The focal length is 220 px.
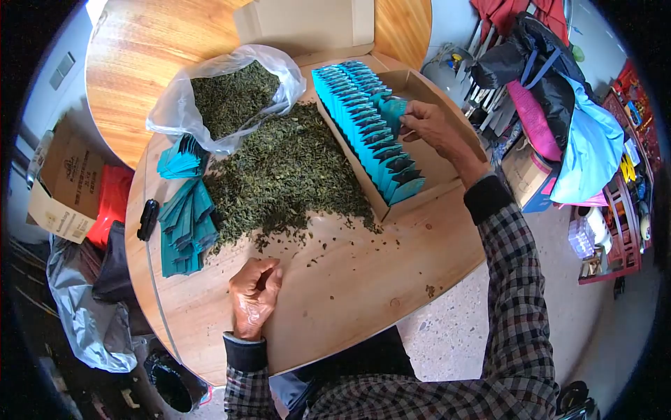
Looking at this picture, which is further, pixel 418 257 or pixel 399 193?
pixel 418 257

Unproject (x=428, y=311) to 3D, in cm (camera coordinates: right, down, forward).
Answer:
(48.9, 50.2, 101.8)

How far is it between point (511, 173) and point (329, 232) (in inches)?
42.57

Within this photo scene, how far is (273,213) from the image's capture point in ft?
1.334

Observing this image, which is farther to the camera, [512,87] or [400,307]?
[512,87]

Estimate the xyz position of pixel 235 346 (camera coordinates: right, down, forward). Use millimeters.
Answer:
(-171, 214, 283)

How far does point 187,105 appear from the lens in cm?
34.9

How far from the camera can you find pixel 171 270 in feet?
1.102

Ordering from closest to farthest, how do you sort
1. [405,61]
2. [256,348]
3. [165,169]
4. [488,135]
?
[256,348] < [165,169] < [405,61] < [488,135]

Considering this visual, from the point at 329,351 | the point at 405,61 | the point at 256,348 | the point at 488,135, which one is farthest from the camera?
the point at 488,135

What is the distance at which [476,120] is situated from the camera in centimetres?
124.8

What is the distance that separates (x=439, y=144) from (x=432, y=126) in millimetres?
37

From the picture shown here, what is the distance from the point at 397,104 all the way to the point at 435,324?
1141mm

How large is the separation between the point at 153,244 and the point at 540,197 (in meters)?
1.500

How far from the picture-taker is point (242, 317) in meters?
0.300

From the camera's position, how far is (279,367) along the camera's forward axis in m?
0.327

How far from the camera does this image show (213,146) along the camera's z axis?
0.370m

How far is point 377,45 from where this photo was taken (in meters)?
0.641

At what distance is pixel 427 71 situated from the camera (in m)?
0.977

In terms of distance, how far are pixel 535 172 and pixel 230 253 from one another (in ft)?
3.858

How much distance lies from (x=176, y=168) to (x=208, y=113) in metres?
0.171

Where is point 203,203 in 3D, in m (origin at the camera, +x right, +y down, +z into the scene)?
(-0.282, -0.031, 0.385)

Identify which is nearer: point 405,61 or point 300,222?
point 300,222
